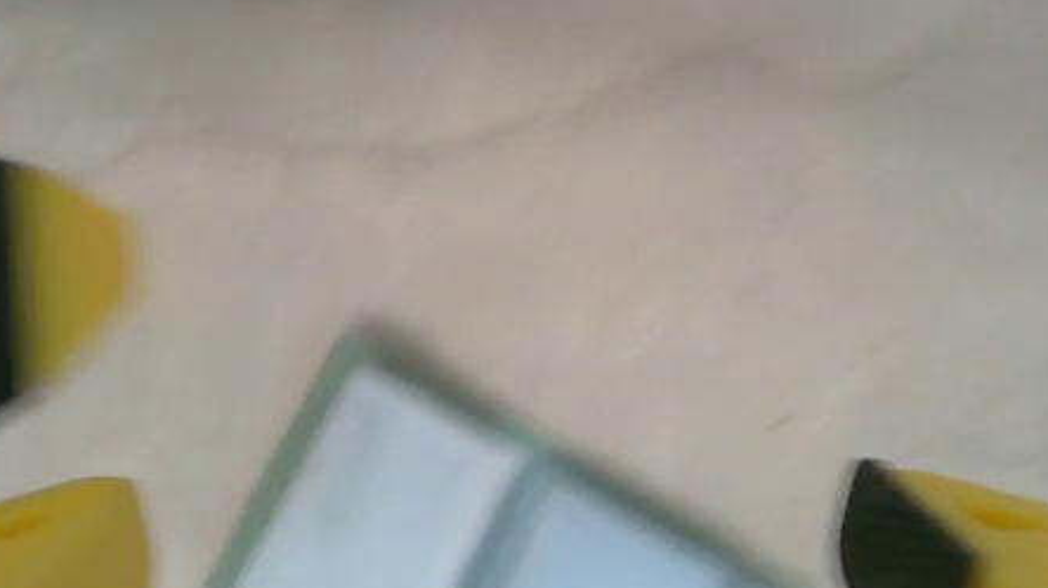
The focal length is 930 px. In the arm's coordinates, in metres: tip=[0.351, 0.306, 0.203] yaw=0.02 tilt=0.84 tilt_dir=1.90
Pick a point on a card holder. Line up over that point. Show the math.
Card holder: at (496, 572)
Where the gripper would land: (715, 498)
Gap right in the image ≈ -0.063 m
Gap up in the image ≈ -0.020 m
Image right, in the arm's axes = (cos(yaw), sin(yaw)) = (cos(0.02), sin(0.02)) = (1.000, 0.020)
Image up, in the arm's axes = (-sin(yaw), cos(yaw)) = (-0.020, 1.000)
Move = gap right × image right + gap up × image up = -0.063 × (1.000, 0.020) + (-0.020) × (-0.020, 1.000) = (-0.063, -0.021) m
Goal = tip + move = (0.351, 0.306) + (-0.063, -0.021) = (0.288, 0.285) m
Length of the move = √((-0.063)² + (-0.021)²) = 0.066 m
Already lined up (within 0.02 m)? 0.066 ≥ 0.02, so no
